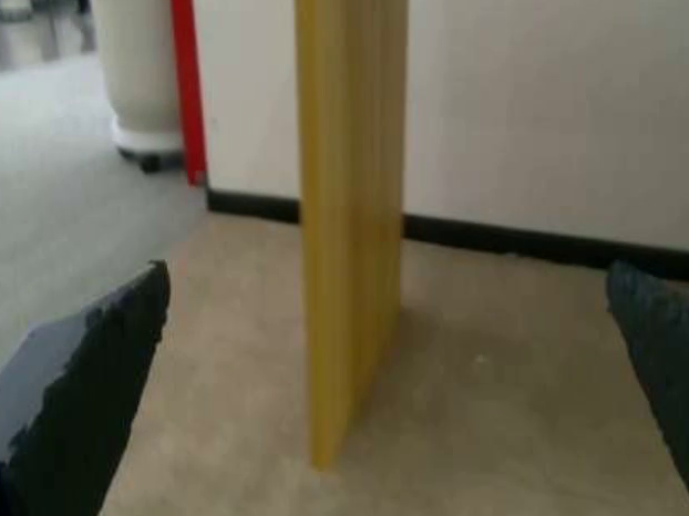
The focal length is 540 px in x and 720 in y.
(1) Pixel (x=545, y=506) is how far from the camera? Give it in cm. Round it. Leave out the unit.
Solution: 65
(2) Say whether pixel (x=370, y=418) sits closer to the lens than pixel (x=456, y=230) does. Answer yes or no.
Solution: yes
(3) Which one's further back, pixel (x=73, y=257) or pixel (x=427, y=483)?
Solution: pixel (x=73, y=257)
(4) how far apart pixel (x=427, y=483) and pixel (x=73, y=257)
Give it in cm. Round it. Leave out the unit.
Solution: 95
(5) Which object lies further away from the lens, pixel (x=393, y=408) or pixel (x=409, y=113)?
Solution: pixel (x=409, y=113)
